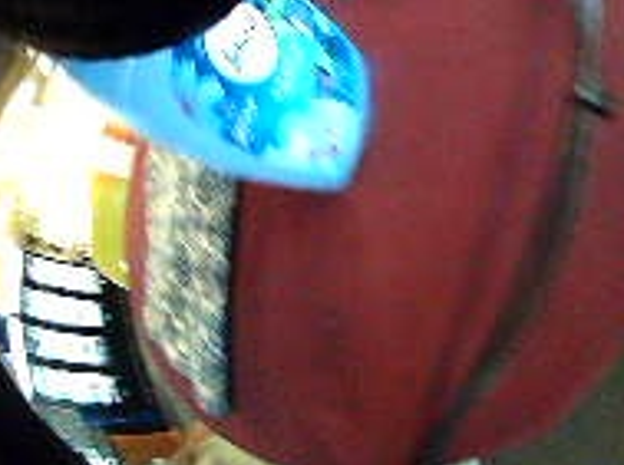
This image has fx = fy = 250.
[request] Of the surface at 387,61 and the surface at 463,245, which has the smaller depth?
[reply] surface at 463,245
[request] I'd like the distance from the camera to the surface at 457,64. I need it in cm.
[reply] 9.3
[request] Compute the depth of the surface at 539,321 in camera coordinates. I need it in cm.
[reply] 7.1
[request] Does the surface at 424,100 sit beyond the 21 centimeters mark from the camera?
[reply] No.
